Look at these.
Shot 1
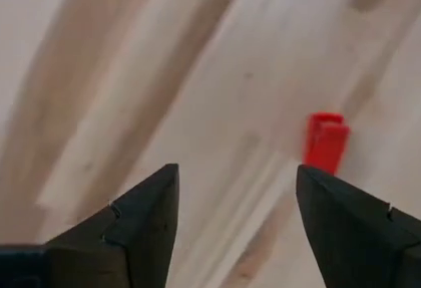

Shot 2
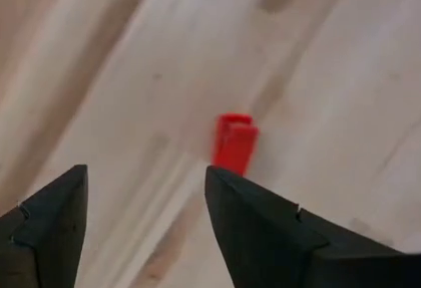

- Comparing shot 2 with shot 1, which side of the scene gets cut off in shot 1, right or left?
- right
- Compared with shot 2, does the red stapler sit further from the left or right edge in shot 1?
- left
